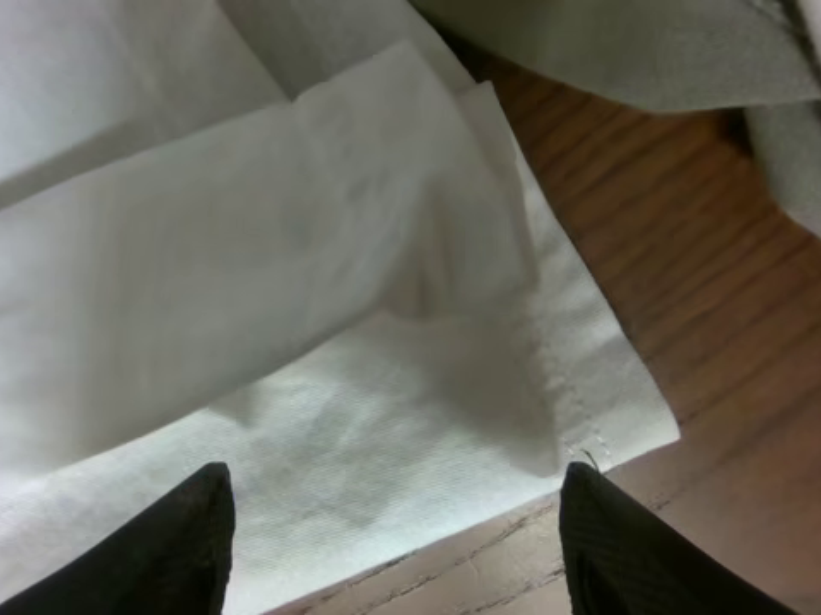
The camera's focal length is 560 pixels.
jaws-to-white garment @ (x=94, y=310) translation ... left 5.9 cm, up 2.5 cm, forward 2.7 cm
